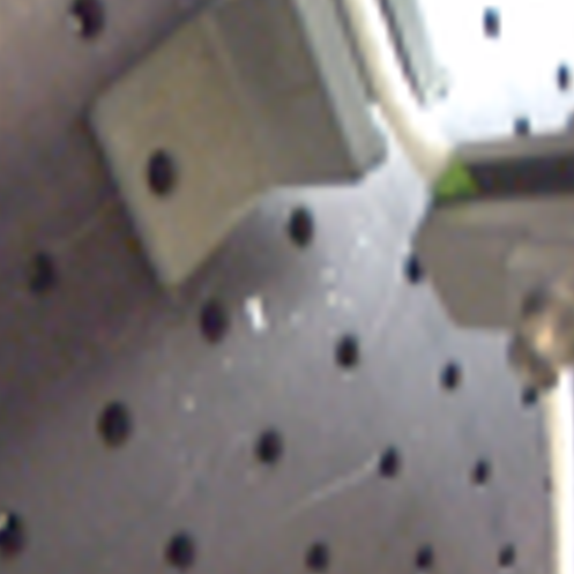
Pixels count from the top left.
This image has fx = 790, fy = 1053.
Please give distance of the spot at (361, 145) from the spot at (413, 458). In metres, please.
approx 0.077 m
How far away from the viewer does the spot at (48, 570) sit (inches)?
Looks like 5.3 in.
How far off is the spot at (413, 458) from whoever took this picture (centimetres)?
That's 18.9 cm.
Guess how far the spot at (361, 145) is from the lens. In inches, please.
The spot at (361, 145) sits about 5.3 in away.
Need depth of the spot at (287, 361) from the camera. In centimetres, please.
Around 16.4 cm.
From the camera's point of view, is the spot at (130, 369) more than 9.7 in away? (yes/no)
no
